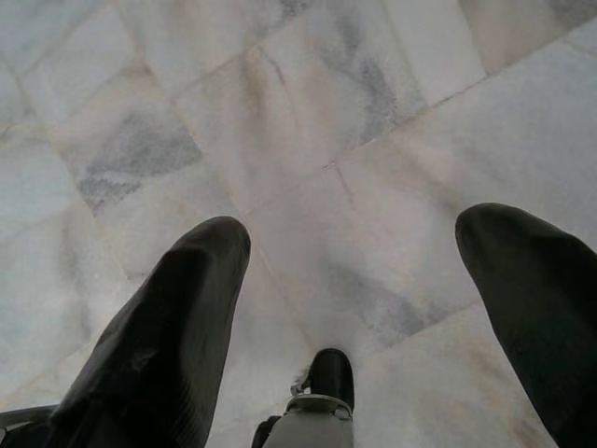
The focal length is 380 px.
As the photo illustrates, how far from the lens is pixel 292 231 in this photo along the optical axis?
0.67 meters

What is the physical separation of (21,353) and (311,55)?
0.79m

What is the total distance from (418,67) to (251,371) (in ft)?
2.00

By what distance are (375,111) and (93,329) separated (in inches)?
25.88

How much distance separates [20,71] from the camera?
820mm

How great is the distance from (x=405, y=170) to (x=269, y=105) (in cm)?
27.5

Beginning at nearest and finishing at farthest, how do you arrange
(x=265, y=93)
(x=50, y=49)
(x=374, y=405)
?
(x=374, y=405)
(x=265, y=93)
(x=50, y=49)

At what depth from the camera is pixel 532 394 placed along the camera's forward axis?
8.0 cm

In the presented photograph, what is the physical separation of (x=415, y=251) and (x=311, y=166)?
233mm

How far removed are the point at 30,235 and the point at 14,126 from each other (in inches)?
9.56

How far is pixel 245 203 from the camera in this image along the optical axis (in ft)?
2.25

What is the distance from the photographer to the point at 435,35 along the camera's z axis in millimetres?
672

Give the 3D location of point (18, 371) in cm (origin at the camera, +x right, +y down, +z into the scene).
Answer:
(-53.8, 28.7, 72.4)

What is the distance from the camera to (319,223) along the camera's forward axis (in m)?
0.66

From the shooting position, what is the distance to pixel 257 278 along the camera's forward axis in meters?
0.67

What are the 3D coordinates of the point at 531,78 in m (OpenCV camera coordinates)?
(0.402, -0.247, 0.644)

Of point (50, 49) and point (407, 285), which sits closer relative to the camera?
point (407, 285)

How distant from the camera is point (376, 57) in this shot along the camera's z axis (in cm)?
68.1

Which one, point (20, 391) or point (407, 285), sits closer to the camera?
point (407, 285)

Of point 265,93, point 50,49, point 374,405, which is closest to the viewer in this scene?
point 374,405

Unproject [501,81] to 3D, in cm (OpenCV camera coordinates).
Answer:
(35.2, -24.4, 64.7)

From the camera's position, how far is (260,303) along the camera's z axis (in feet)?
2.17

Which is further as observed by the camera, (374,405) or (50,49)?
(50,49)
